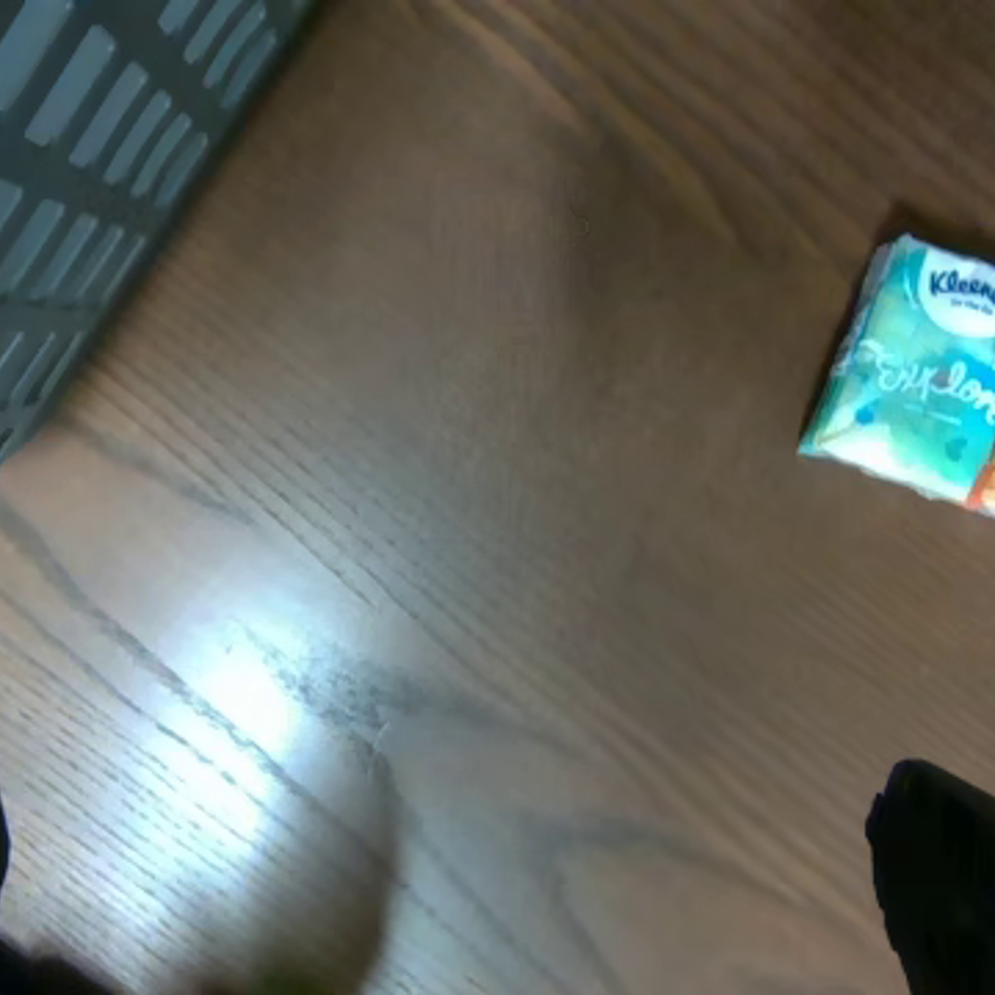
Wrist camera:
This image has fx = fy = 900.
**Question:** What is the distance that the fingertips are from the green packet near (916, 404)? [meters] Round it. Format: JSON
**Answer:** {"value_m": 0.25}

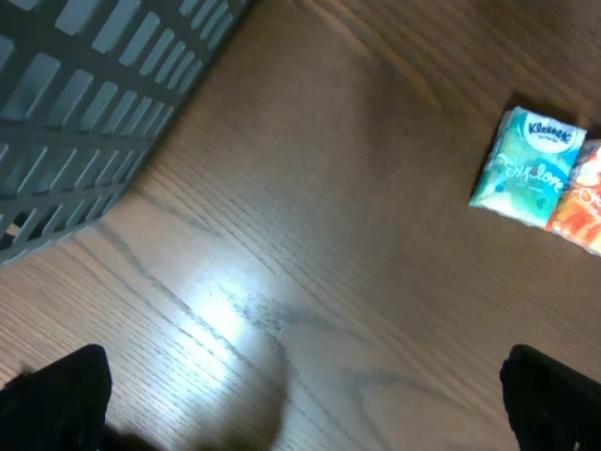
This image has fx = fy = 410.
**Question:** What is the distance that the fingertips are from the green packet near (537, 145)? [meters] Round it. Format: JSON
**Answer:** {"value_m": 0.26}

